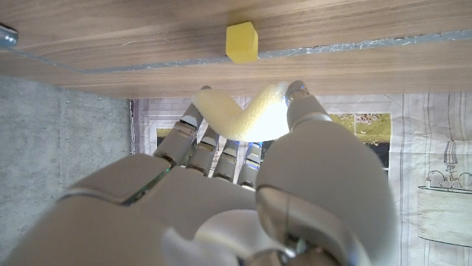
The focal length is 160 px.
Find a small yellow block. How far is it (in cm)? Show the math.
Pixel: (241, 34)
Endpoints: (226, 42), (257, 42)
Size in pixels = 257 − 226 = 31 px
Physical size ≈ 3.0 cm
Distance from the camera = focal length × physical size / size in pixels = 160 × 3.0 / 31 = 15.5 cm
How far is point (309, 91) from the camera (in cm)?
39.1
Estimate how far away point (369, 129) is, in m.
0.408
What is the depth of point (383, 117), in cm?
39.9
